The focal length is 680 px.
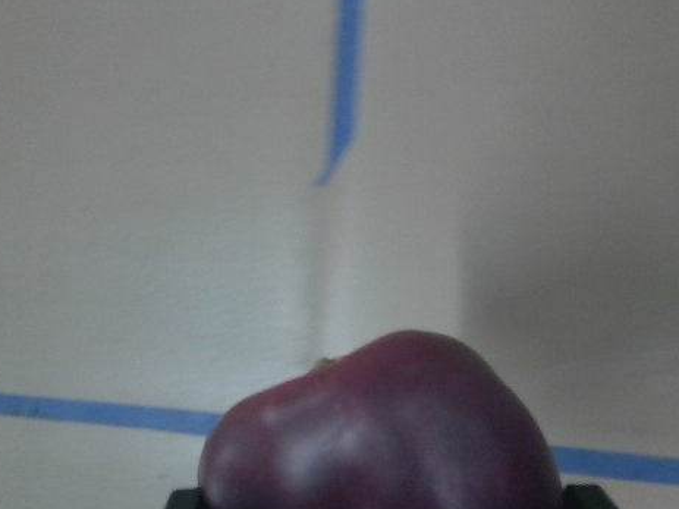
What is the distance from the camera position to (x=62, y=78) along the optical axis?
0.297 m

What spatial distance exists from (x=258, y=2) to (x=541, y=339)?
171mm

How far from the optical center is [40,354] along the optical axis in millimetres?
303

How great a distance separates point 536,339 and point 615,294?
0.104 ft

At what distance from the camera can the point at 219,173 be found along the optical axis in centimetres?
27.9

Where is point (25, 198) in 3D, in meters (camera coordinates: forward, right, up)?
(0.303, -0.140, 0.025)

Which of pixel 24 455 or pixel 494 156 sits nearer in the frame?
pixel 494 156

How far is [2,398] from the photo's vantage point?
0.309 m

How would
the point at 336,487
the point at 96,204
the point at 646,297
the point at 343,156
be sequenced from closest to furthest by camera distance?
the point at 336,487
the point at 646,297
the point at 343,156
the point at 96,204

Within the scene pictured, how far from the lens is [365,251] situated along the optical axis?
264 millimetres

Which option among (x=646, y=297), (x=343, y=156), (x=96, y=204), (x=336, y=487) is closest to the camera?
(x=336, y=487)

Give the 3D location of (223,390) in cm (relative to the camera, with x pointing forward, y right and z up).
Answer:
(28.1, -4.8, -5.6)

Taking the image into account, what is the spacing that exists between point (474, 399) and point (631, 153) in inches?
5.77

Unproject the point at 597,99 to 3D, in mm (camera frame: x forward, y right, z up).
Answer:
(242, 91, 55)

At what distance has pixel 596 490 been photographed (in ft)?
0.467

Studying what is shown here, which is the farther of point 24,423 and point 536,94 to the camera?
point 24,423

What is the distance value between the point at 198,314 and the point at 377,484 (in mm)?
173

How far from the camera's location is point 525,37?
0.248 m

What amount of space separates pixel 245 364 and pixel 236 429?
0.448 ft

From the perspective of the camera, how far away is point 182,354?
0.285 m

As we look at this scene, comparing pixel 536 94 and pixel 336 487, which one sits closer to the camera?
pixel 336 487

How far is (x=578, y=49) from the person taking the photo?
24.3 centimetres

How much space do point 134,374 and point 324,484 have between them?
0.610 feet
